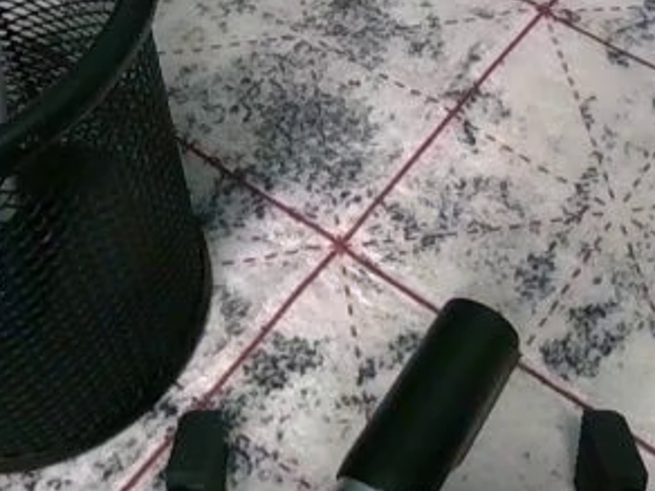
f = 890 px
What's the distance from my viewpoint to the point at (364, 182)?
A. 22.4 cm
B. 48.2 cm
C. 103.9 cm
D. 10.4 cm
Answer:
A
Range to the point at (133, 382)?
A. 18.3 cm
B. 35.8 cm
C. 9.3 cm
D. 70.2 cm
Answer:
A
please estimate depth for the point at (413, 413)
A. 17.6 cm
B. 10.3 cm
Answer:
A
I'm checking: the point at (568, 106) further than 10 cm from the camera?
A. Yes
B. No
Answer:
A
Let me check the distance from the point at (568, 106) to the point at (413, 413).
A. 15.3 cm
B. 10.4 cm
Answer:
B
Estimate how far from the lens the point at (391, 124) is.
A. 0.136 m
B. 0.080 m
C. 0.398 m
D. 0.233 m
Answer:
D
